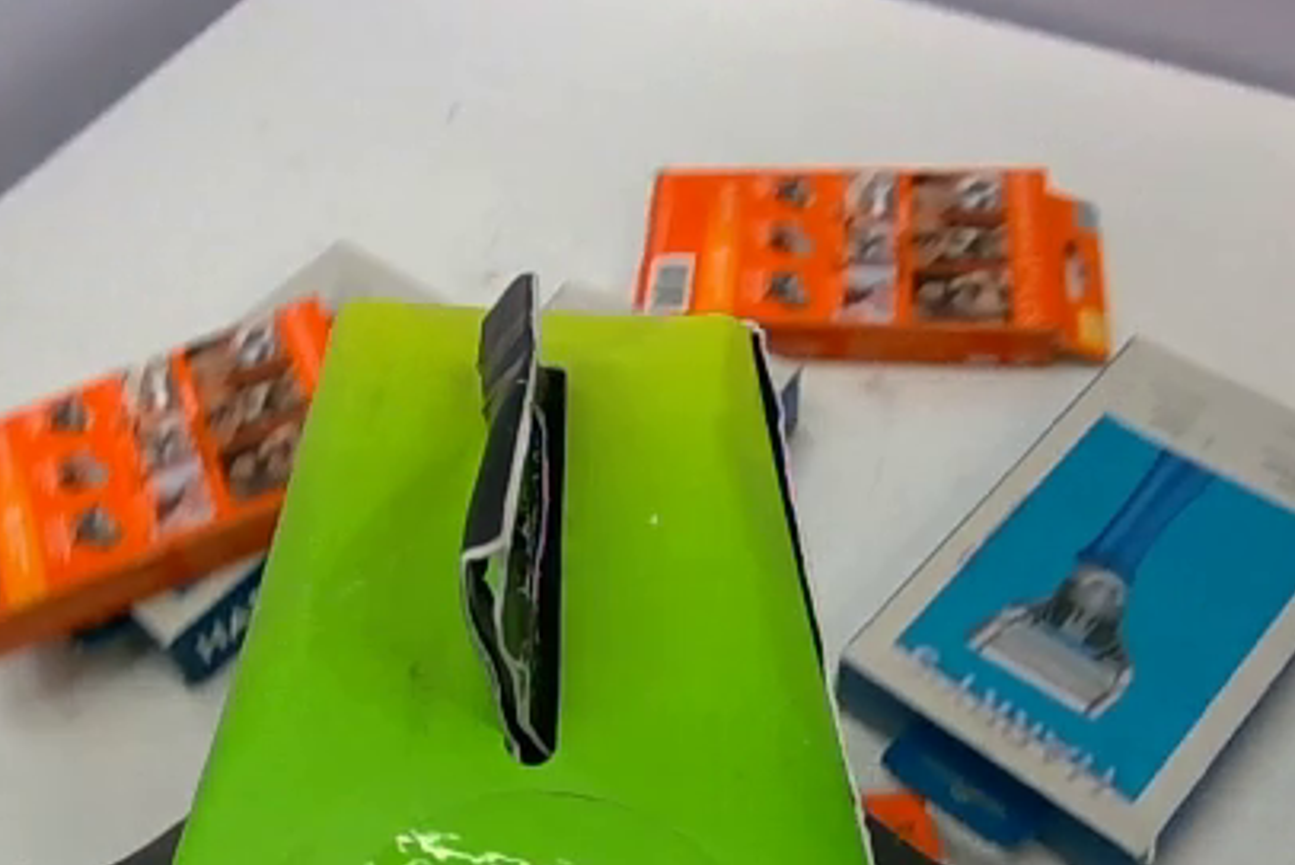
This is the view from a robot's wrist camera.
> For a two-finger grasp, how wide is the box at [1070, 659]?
approximately 109mm
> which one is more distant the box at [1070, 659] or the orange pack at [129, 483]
the orange pack
